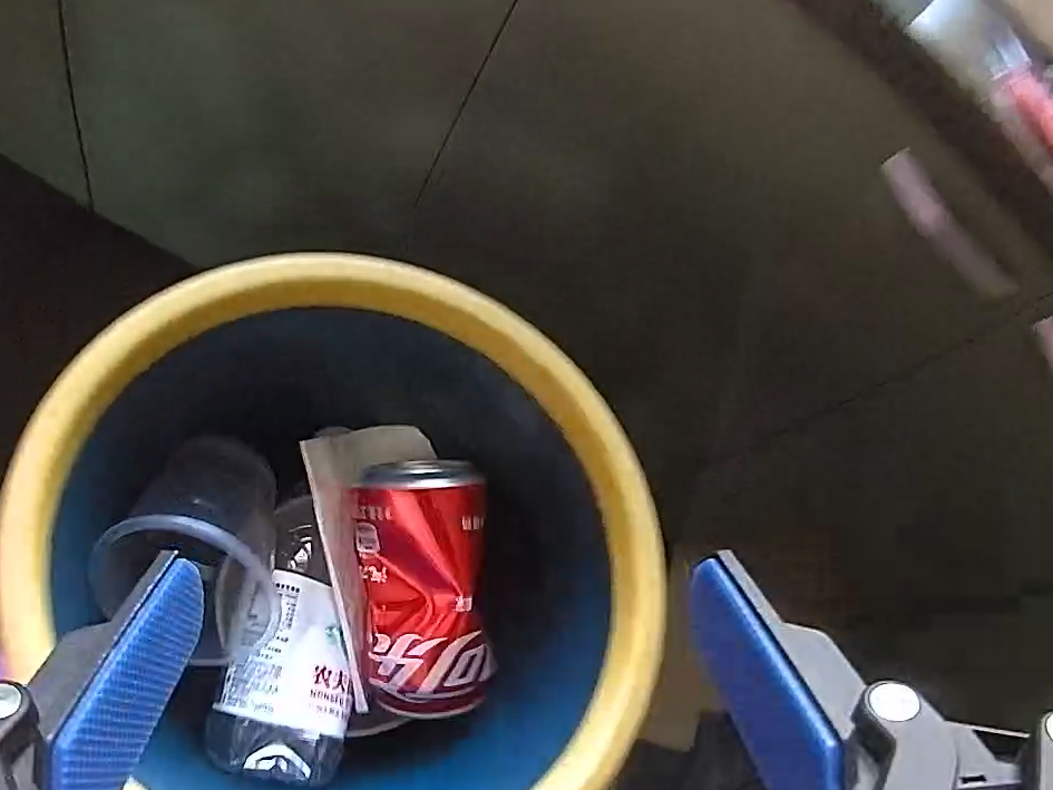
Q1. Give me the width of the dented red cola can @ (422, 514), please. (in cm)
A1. About 4.7 centimeters.

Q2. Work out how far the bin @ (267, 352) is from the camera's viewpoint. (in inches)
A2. It's about 10.5 inches away.

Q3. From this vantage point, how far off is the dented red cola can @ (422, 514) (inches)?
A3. Approximately 10.9 inches.

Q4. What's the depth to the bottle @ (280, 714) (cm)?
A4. It's about 25.7 centimeters away.

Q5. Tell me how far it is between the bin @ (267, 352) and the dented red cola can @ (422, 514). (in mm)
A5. Just about 91 millimeters.

